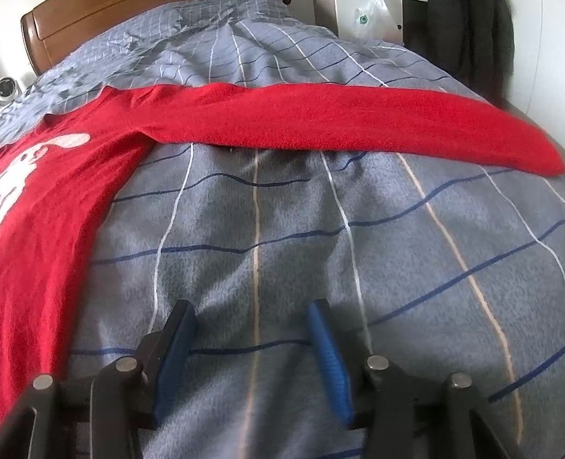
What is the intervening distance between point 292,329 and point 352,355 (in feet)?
0.097

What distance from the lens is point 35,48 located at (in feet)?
3.567

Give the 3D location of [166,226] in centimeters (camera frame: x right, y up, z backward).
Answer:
(-6.1, 0.2, -14.4)

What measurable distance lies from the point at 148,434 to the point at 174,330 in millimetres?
46

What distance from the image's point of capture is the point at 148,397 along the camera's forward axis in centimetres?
6.1

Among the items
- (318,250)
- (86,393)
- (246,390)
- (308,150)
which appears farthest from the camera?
(308,150)

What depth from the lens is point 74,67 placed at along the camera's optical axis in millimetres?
942

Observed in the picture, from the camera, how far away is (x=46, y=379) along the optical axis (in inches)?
2.16

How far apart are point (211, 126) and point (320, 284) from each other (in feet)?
0.480

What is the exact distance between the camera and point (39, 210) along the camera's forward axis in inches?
6.23

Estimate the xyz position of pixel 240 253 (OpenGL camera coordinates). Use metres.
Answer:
(-0.019, -0.011, -0.129)

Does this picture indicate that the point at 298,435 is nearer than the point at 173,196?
Yes

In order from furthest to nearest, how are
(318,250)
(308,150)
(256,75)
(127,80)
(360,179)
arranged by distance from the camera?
(127,80) > (256,75) > (308,150) > (360,179) > (318,250)

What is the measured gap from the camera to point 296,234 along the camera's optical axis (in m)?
0.137

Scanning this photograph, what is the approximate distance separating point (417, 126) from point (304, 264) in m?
0.132

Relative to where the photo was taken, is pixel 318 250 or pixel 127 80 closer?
pixel 318 250

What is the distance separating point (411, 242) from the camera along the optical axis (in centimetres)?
12.6

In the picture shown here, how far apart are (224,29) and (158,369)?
0.925 m

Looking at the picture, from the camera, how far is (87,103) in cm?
33.9

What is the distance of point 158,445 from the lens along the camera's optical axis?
0.254 ft

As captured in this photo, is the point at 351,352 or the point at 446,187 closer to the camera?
the point at 351,352

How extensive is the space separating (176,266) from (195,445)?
0.078 meters

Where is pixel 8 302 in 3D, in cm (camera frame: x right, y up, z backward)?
(-15.6, -4.3, -10.7)
